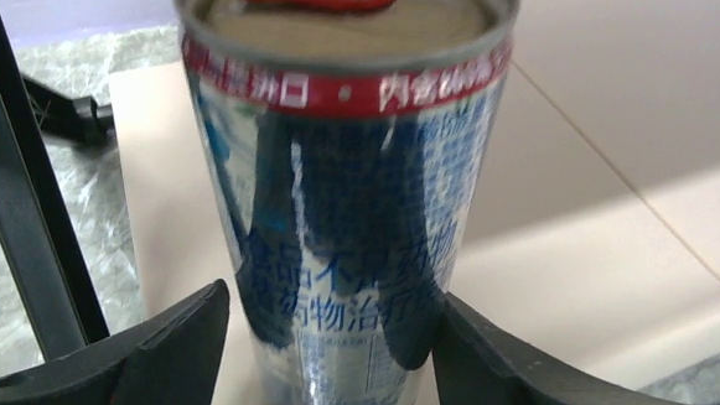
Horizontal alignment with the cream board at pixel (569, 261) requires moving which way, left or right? Right
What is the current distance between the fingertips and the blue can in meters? Approx. 0.063m
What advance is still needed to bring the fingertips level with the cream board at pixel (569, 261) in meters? Approx. 0.045m
